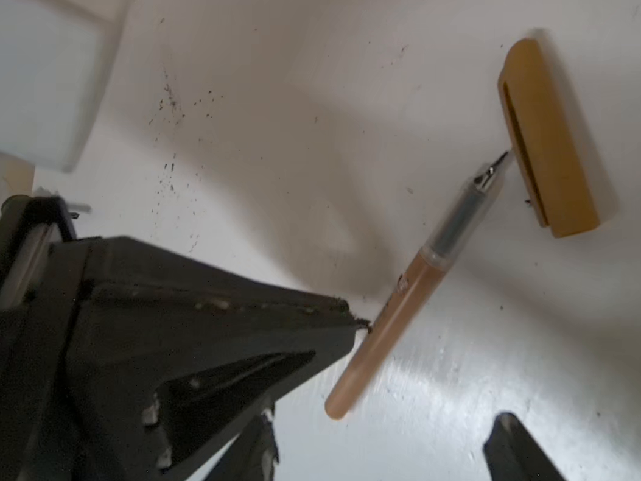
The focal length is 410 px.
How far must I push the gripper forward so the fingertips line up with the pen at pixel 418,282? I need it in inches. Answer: 2.5 in
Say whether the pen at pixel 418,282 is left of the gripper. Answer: no
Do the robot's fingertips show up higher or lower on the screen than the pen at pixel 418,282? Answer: lower
